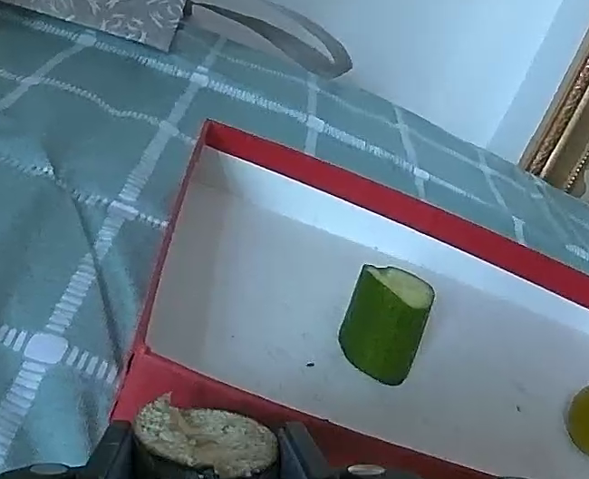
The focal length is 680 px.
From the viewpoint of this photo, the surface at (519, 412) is 0.30 meters away.
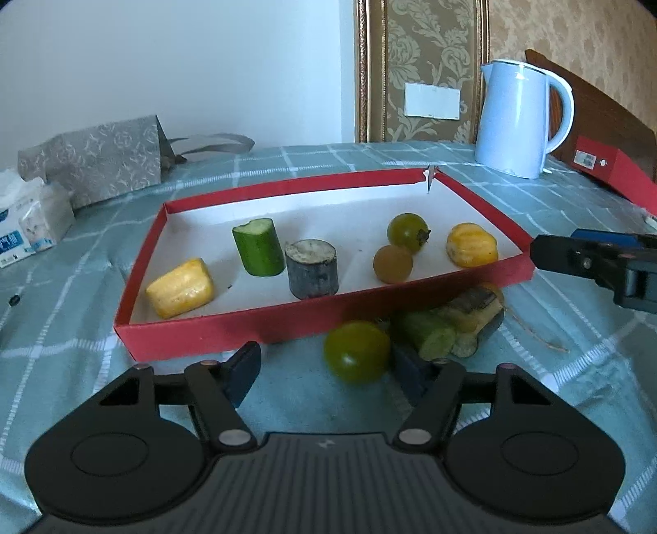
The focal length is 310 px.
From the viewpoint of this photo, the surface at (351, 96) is 0.65 meters away.
